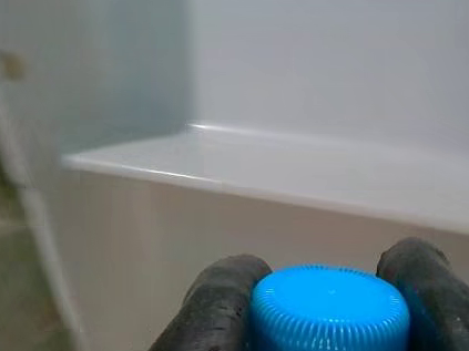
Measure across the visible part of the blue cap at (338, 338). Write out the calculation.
Real size ≈ 2.6 cm
Opposite edges: (253, 338), (407, 338)
Size in the image = 407 - 253 = 154 px
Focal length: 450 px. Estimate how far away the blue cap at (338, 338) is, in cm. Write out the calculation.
Distance from the camera = focal length * real size / size in the image = 450 * 2.6 / 154 = 7.6 cm
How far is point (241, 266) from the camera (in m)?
0.09
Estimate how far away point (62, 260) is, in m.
0.31
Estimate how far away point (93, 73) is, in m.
0.28
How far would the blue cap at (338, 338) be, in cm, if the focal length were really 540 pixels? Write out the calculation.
Distance from the camera = focal length * real size / size in the image = 540 * 2.6 / 154 = 9.1 cm
